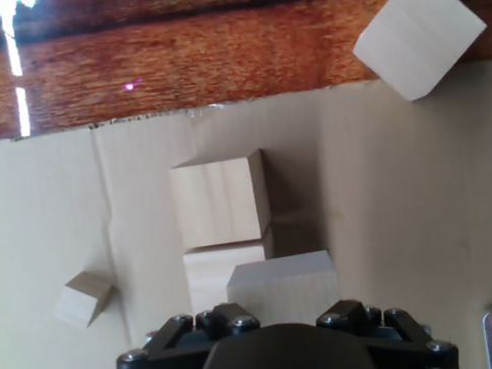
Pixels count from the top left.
1. Is it false or true that the block at 419,35 lies on the side of the plain pale wooden cube at 86,290 opposite the left?
true
2. If the goal is to get the block at 419,35 nearer the photo's vertical midline, should I tap its left or right side?
right
3. Rotating the picture 90 degrees counterclockwise, which would sit farther right, the plain pale wooden cube at 86,290 or the block at 419,35?
the plain pale wooden cube
4. Sweeping sideways from the photo's centre, which direction gets you to the plain pale wooden cube at 86,290 before you hit the edge, right or left?
left
